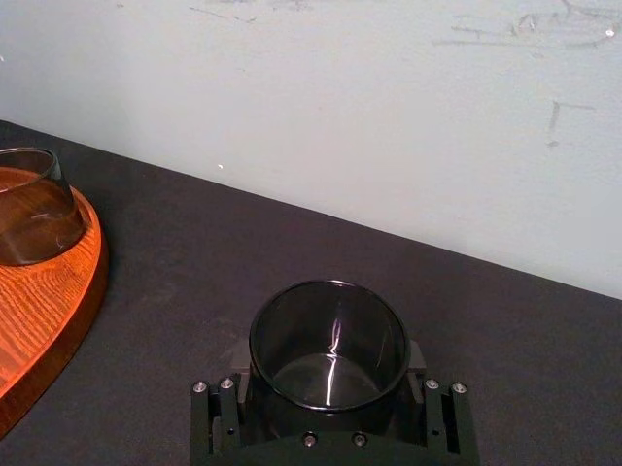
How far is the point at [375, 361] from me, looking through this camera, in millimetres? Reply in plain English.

In this image, the depth of the point at [375, 361] is roughly 189 millimetres.

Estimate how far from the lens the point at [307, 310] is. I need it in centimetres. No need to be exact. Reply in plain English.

Along the camera's viewing axis, the point at [307, 310] is 19 centimetres out.

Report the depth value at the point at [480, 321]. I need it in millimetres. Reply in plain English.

The point at [480, 321] sits 257 millimetres from the camera.

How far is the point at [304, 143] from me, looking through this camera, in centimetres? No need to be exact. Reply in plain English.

The point at [304, 143] lies at roughly 33 centimetres from the camera.

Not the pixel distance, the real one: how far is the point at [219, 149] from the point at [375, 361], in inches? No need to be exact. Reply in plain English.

In the real scene, the point at [219, 149] and the point at [375, 361] are separated by 10 inches, point to point.

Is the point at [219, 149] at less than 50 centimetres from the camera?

yes

